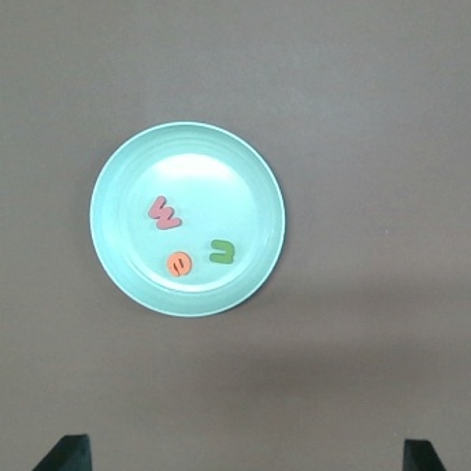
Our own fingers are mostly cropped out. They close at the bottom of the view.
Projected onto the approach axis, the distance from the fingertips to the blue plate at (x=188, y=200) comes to 0.403 m.
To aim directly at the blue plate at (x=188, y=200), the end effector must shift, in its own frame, up.
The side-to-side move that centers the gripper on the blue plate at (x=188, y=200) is 0.088 m to the left.
